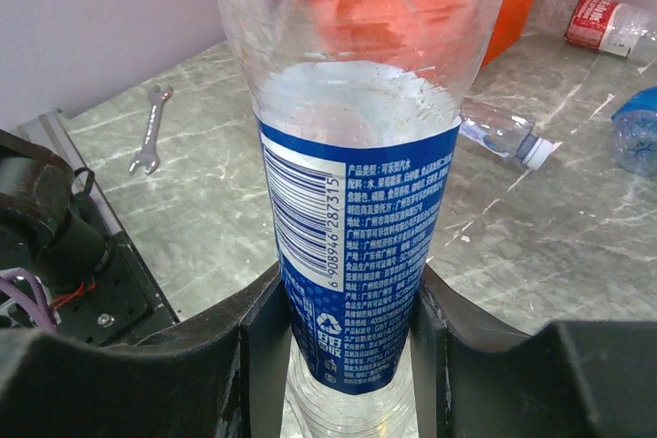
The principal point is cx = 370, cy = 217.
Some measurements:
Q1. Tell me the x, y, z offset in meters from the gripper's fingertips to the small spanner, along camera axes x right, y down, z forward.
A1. (-0.274, -0.093, 0.342)

